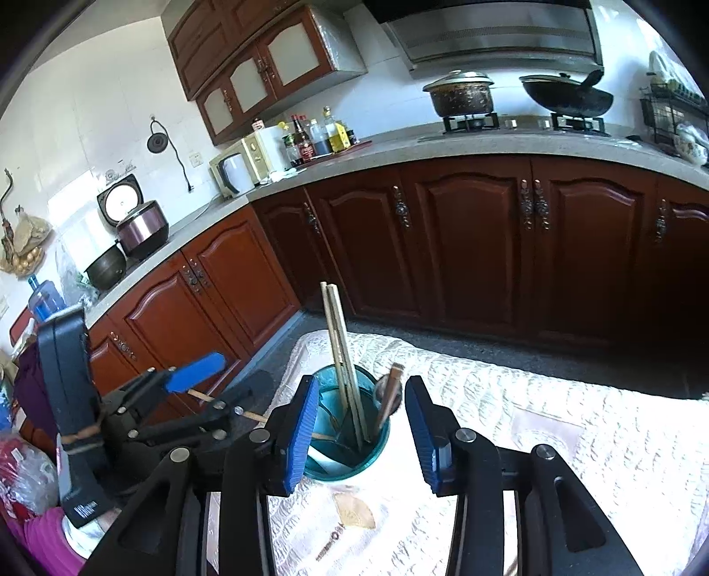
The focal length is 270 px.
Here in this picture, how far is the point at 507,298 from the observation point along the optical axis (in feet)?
2.739

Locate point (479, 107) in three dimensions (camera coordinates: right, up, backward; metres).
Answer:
(0.394, 0.667, -0.618)

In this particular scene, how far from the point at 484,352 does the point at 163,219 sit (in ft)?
4.911

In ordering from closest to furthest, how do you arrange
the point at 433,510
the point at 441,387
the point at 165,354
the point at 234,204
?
1. the point at 433,510
2. the point at 441,387
3. the point at 165,354
4. the point at 234,204

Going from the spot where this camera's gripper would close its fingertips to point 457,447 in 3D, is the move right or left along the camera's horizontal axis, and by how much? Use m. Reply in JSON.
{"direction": "right", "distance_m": 0.031}

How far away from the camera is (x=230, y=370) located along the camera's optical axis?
124.7 cm

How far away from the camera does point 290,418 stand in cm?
8.8

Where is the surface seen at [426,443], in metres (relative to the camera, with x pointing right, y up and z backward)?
(0.023, -0.043, -0.083)

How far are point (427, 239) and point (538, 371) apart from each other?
2.132 ft

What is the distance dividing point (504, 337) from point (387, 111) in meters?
1.179

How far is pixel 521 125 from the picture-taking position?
0.606 meters

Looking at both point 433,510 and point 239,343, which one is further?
point 239,343

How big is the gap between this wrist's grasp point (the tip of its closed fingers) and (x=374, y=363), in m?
0.278

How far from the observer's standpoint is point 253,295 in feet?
4.270

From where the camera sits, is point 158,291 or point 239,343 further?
point 239,343

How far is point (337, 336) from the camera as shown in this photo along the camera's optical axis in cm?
27.6

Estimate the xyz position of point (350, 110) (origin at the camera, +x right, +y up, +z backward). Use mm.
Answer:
(-31, 1089, -1151)

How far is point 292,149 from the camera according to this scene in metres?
1.177

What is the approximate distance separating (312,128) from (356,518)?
1.427 m

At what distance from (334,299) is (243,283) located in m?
1.119

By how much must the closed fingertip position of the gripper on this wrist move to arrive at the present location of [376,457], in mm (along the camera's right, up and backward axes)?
(17, -93, -98)

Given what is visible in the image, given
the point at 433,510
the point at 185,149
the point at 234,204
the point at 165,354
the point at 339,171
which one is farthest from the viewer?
the point at 185,149

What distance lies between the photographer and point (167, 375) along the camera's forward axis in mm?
178

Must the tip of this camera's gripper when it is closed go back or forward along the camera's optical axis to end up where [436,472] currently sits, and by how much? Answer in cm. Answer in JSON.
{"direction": "back", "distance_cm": 5.9}

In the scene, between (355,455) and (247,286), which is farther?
(247,286)

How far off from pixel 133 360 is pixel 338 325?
107.3 centimetres

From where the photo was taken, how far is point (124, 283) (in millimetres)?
768
